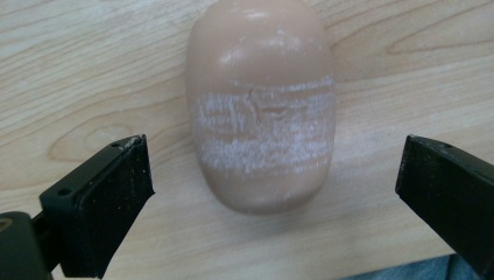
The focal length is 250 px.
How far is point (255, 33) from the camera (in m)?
0.071
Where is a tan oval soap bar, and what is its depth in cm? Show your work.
Location: (262, 111)
Endpoints: (189, 106), (334, 106)
Apparent size = 334 - 189 = 145 px
Actual size: about 4.6 cm
Depth = focal length * actual size / apparent size = 250 * 4.6 / 145 = 7.9 cm
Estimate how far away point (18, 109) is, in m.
0.115
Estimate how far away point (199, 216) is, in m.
0.136
